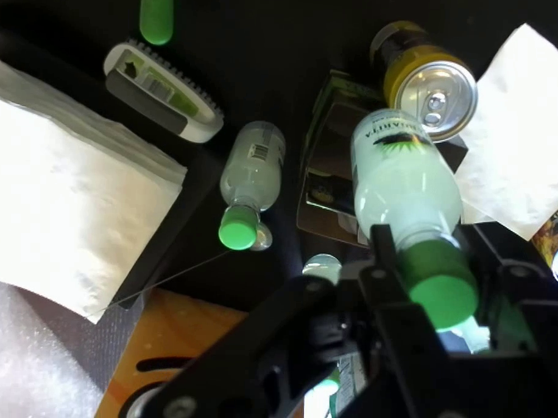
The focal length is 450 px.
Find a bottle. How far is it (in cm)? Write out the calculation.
Pixel: (254, 164)
Endpoints: (222, 176), (278, 195)
Size in the image = √((278 − 222)² + (195 − 176)²) = 59 px
True size ≈ 4.7 cm
Distance = focal length × true size ÷ size in the image = 450 × 4.7 ÷ 59 = 35.8 cm
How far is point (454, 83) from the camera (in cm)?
28.2
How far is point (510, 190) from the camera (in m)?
0.486
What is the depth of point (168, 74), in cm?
38.2
